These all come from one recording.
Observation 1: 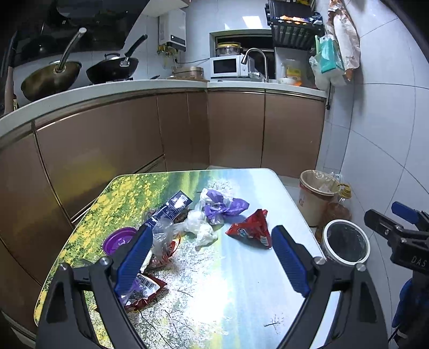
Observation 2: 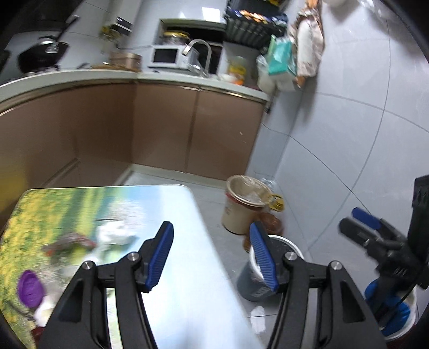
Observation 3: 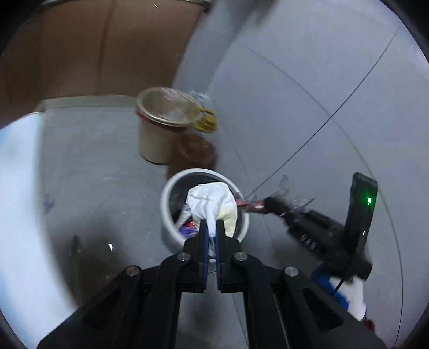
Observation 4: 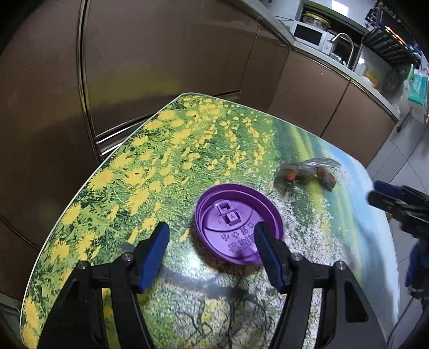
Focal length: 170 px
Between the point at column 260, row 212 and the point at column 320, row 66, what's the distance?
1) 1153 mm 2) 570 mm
1)
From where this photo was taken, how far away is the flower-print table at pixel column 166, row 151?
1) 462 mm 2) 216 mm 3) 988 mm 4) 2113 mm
2)
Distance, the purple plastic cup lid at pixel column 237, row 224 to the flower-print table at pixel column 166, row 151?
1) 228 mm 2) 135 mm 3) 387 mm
2)
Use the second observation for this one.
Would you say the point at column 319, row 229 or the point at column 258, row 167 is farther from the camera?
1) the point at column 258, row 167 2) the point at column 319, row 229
1)
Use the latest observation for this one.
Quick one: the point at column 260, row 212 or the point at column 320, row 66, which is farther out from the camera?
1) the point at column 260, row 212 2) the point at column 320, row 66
2)
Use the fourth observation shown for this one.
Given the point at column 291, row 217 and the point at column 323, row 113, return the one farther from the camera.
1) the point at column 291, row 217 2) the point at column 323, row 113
2)
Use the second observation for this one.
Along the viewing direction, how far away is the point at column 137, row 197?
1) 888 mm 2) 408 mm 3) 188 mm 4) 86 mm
2)
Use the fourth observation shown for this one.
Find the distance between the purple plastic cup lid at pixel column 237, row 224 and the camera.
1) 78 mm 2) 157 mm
2)
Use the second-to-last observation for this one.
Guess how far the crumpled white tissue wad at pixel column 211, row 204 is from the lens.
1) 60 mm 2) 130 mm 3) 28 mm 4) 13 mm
2)
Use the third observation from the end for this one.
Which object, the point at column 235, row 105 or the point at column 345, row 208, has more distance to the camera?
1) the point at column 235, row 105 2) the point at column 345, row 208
1)
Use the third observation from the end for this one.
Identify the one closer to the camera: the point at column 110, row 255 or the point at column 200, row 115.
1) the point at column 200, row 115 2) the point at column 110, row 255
2)
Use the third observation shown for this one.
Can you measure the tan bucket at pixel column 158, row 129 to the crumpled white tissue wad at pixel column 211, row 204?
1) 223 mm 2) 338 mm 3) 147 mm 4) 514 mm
4)
